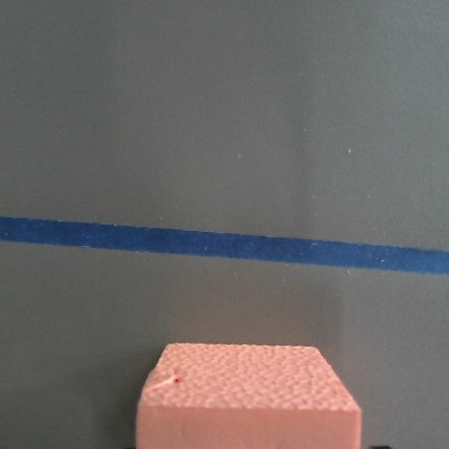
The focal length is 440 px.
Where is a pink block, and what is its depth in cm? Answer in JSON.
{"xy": [210, 397], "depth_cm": 12.0}
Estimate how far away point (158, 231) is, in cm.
17.3
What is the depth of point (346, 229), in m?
0.17
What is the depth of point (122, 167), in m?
0.17
